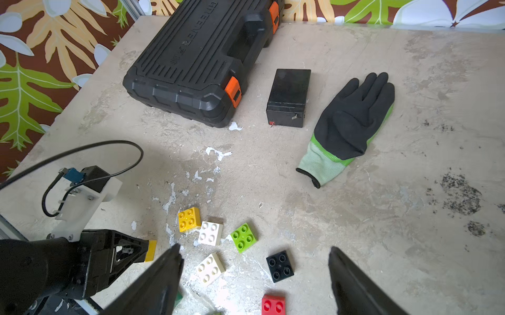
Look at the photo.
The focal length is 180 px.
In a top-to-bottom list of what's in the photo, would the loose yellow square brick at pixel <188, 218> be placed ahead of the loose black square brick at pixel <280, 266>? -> Yes.
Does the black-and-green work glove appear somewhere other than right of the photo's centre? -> No.
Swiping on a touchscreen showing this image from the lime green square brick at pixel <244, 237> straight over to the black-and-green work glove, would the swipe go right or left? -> Right.
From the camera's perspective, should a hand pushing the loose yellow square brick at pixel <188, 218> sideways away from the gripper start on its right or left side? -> Right.
